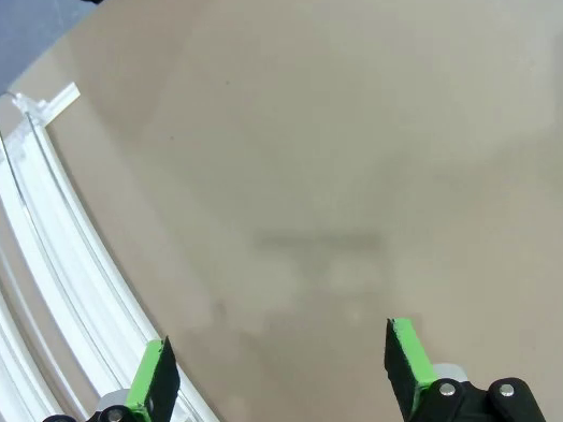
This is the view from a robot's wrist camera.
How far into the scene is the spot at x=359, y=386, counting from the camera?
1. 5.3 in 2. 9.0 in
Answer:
2
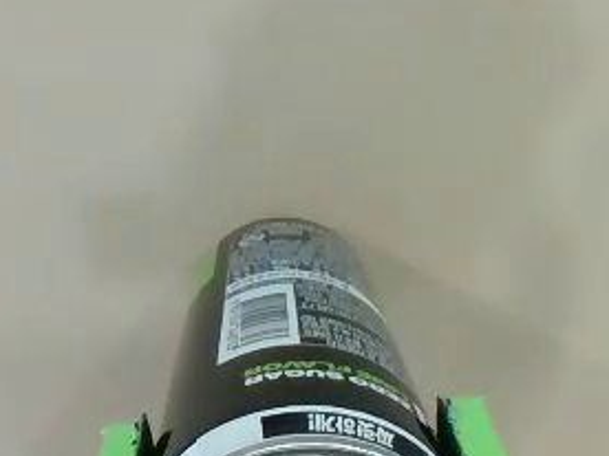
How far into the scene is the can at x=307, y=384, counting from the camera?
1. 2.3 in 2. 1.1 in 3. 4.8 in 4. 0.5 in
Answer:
3
